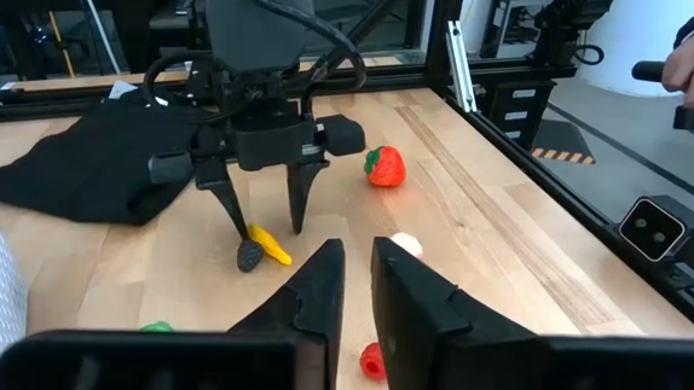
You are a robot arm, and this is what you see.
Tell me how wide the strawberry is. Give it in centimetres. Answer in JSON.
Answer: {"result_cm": 4.1}
